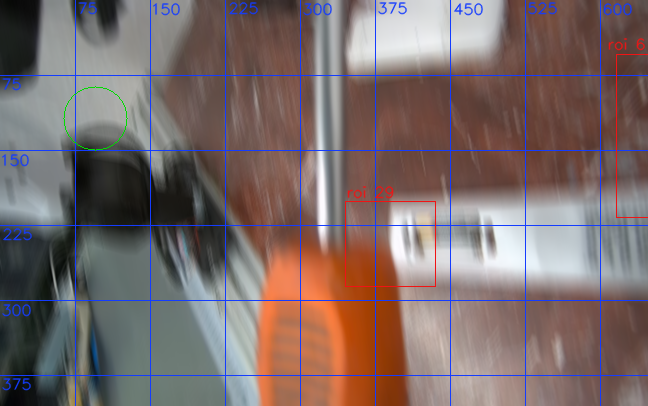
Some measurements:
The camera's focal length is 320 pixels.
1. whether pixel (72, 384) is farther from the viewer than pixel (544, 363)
yes
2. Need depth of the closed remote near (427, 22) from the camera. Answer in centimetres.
24.6
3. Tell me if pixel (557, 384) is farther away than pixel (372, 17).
no
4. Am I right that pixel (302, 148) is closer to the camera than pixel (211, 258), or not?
yes
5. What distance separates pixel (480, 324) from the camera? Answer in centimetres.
21.8
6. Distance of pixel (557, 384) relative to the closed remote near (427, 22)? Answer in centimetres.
24.7
